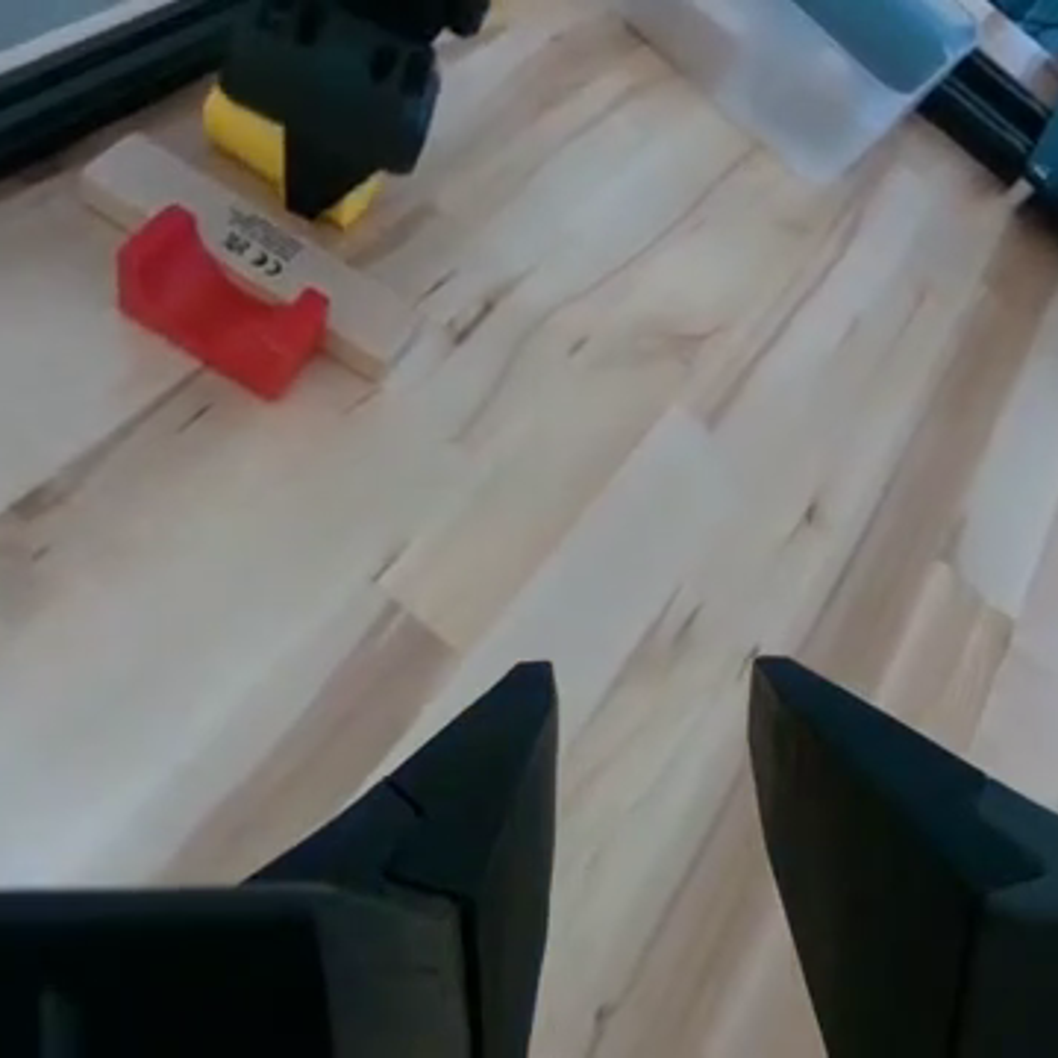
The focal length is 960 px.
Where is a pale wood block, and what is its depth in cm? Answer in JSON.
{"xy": [139, 180], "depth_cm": 33.3}
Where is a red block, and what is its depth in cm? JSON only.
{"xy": [251, 336], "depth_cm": 31.3}
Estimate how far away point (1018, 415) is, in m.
0.48
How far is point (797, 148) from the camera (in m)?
0.49
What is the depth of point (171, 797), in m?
0.26
